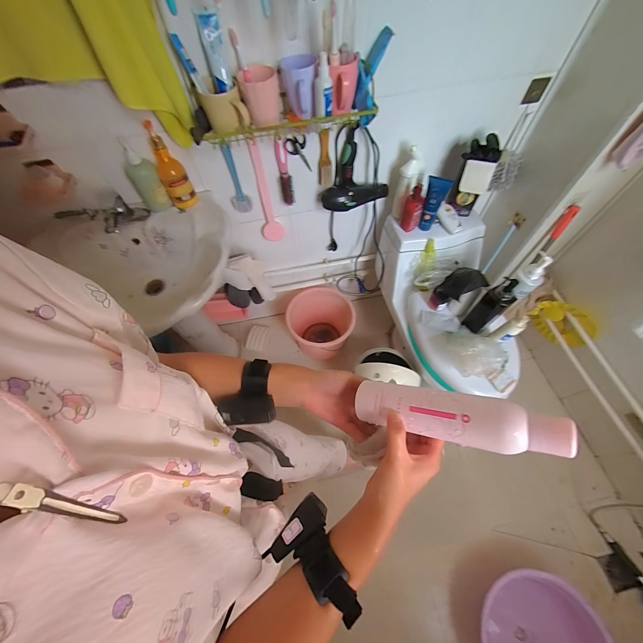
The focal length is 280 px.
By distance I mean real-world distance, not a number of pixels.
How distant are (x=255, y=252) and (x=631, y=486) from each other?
1.701 metres

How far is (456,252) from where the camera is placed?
1072 mm

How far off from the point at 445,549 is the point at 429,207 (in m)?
1.396

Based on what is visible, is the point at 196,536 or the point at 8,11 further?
the point at 8,11

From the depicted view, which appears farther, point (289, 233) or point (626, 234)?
point (626, 234)

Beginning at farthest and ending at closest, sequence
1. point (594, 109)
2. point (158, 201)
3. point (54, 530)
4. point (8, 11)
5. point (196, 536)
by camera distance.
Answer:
point (594, 109) → point (158, 201) → point (8, 11) → point (196, 536) → point (54, 530)

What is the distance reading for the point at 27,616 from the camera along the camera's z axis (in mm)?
136

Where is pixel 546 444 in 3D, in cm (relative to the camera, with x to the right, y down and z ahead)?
(20.2, 11.0, 25.4)

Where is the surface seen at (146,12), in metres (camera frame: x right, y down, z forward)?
(-0.306, -0.540, 0.497)

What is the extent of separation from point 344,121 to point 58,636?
0.884 metres

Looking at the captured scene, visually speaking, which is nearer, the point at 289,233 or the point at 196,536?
the point at 196,536

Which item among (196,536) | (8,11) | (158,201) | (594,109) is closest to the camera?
(196,536)

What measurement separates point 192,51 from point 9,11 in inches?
11.40

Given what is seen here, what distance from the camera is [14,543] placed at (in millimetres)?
131

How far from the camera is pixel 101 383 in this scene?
21.0 cm

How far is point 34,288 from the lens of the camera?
21.1 cm

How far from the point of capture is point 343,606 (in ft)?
0.891

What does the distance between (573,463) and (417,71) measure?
161.8 cm

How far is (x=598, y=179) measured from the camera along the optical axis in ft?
2.909

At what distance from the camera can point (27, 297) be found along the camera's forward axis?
0.668 feet

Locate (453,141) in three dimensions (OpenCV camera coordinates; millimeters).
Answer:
(454, -621, 977)

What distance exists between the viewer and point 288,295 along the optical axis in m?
1.403

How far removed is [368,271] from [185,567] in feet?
4.272
